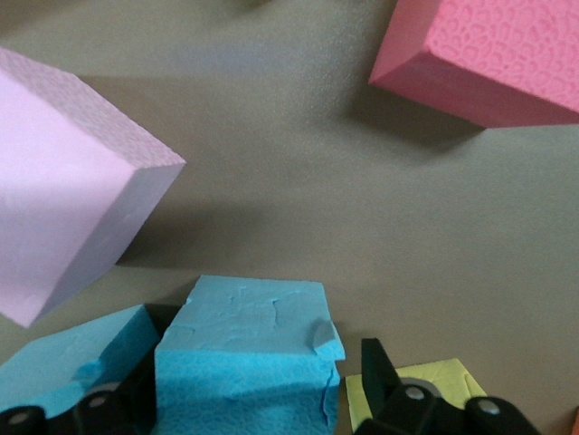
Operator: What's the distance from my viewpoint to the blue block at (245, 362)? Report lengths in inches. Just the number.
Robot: 4.4
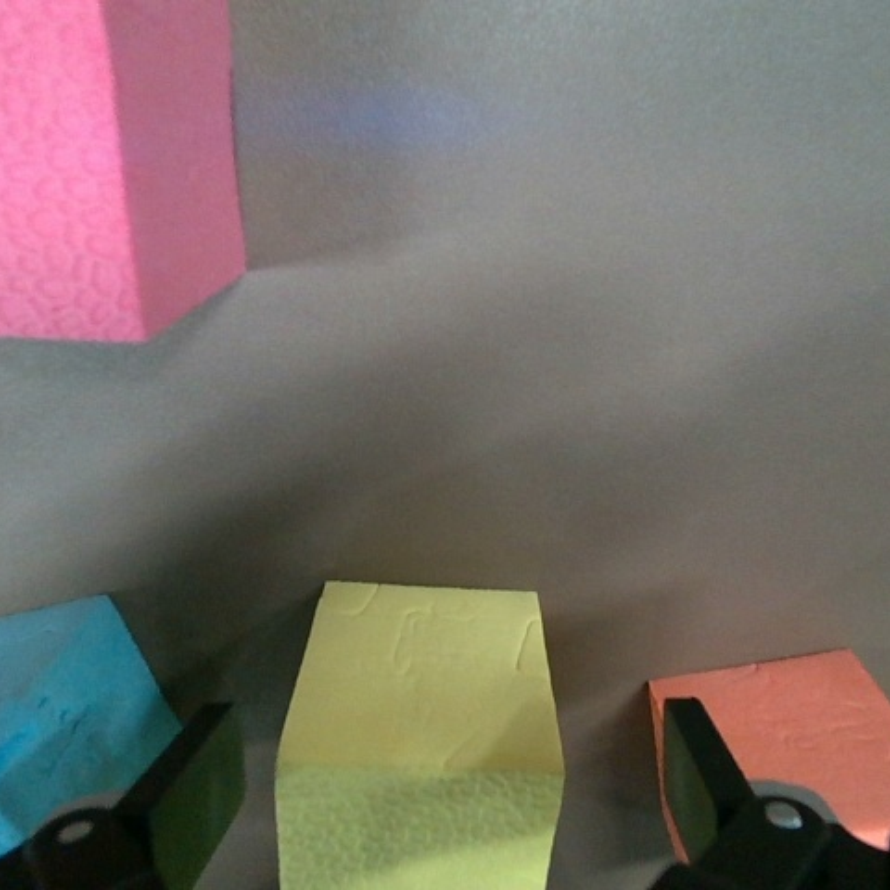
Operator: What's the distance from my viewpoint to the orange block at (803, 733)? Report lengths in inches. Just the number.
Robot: 7.5
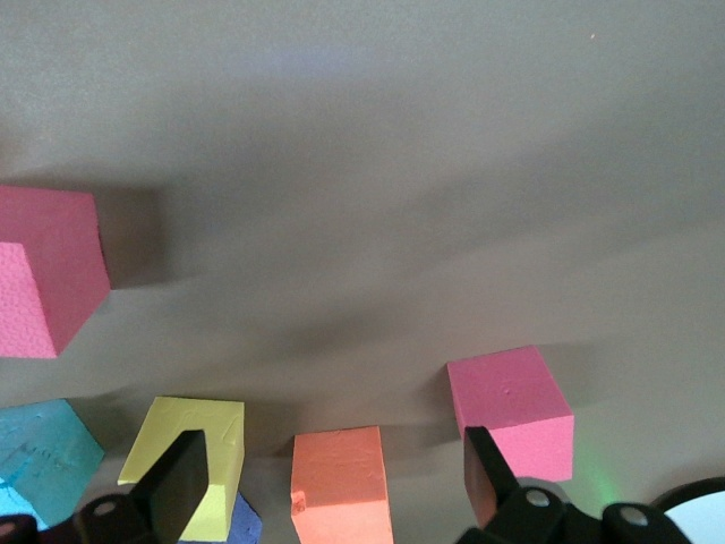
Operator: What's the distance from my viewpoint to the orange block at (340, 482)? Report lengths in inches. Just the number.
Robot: 11.2
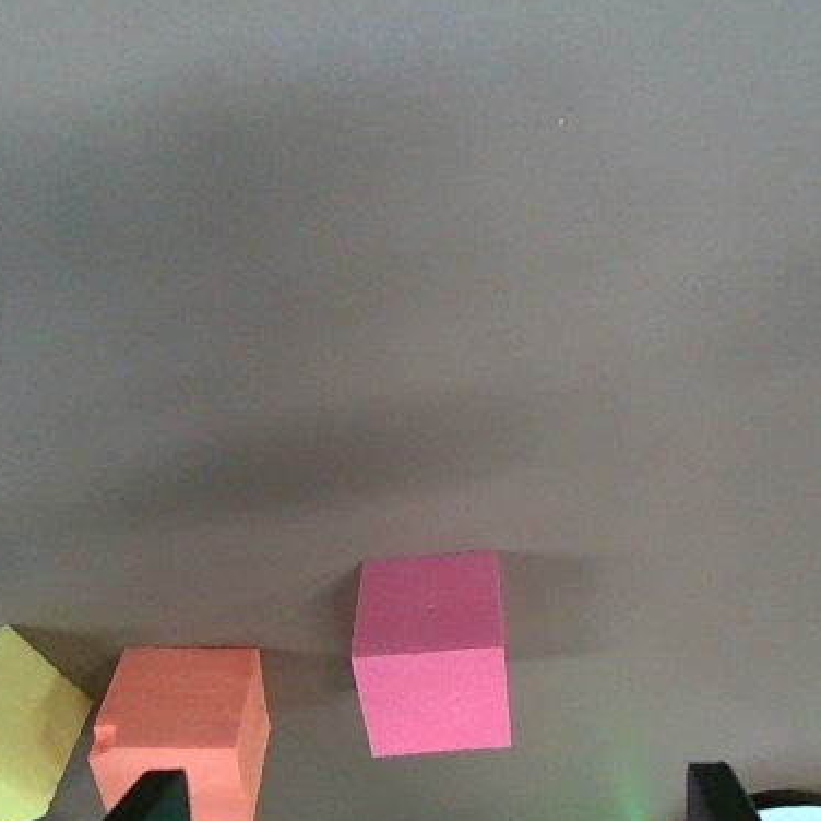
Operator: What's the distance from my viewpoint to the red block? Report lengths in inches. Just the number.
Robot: 12.9
